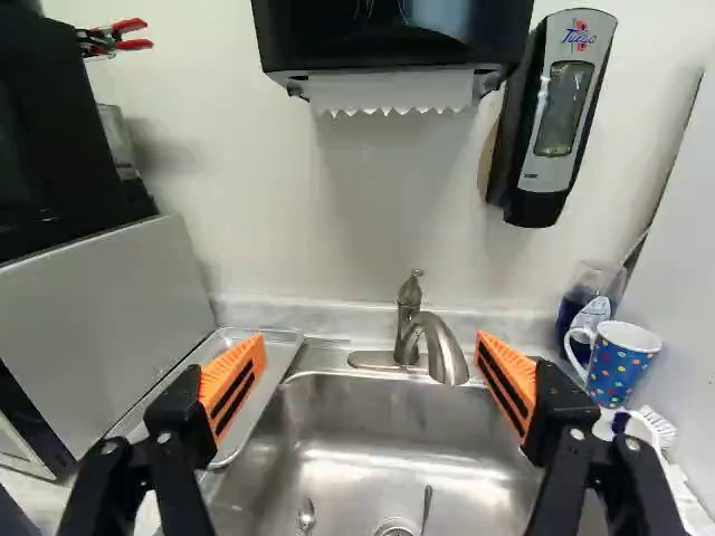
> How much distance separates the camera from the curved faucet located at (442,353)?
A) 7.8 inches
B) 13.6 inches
B)
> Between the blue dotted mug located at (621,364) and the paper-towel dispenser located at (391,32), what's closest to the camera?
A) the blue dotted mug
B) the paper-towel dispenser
B)
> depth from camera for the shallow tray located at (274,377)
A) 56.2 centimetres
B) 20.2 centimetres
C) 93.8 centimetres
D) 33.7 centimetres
A)
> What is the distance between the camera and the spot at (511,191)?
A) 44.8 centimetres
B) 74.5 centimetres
A)
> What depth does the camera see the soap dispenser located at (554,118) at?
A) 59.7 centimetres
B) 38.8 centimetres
B)
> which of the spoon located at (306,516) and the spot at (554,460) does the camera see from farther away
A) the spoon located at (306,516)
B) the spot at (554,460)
A)
